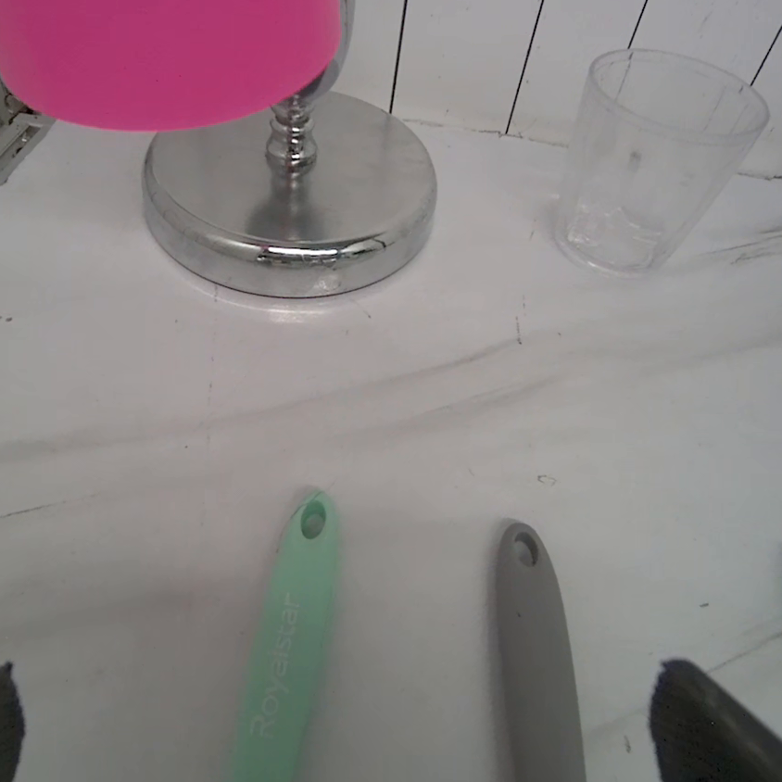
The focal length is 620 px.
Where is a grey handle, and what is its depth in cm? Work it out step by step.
Position in the image: (542, 662)
Endpoints: (499, 710), (578, 701)
Size in the image = sqrt((578 - 499)^2 + (710 - 701)^2) = 80 px
Actual size: about 2.1 cm
Depth = focal length * actual size / size in the image = 620 * 2.1 / 80 = 16.3 cm
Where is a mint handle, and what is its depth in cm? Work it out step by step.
Position in the image: (283, 644)
Endpoints: (245, 685), (316, 702)
Size in the image = sqrt((316 - 245)^2 + (702 - 685)^2) = 73 px
Actual size: about 1.9 cm
Depth = focal length * actual size / size in the image = 620 * 1.9 / 73 = 16.1 cm
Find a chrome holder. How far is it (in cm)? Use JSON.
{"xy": [291, 210], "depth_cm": 27.8}
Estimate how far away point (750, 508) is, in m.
0.217
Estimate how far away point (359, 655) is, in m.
0.175
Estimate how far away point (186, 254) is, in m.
0.274
